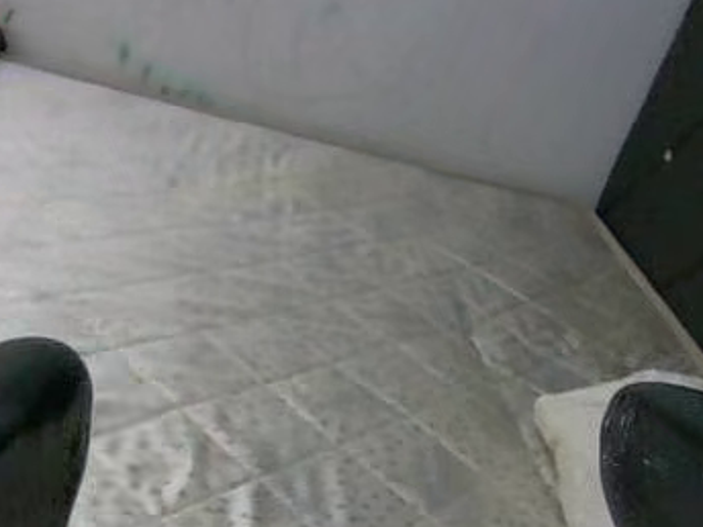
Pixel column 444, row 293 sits 1034mm from the camera.
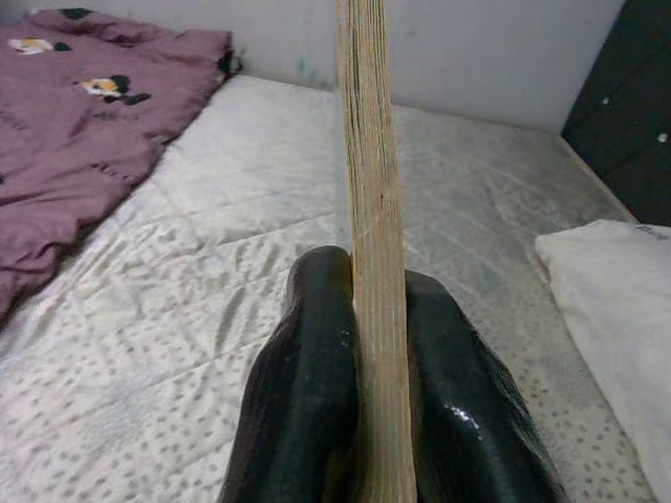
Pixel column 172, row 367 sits 480mm from the camera.
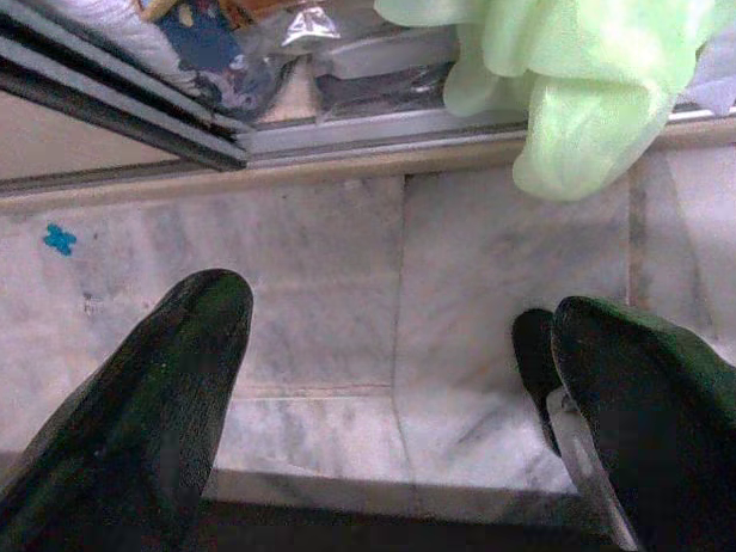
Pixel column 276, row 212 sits 701mm from the camera.
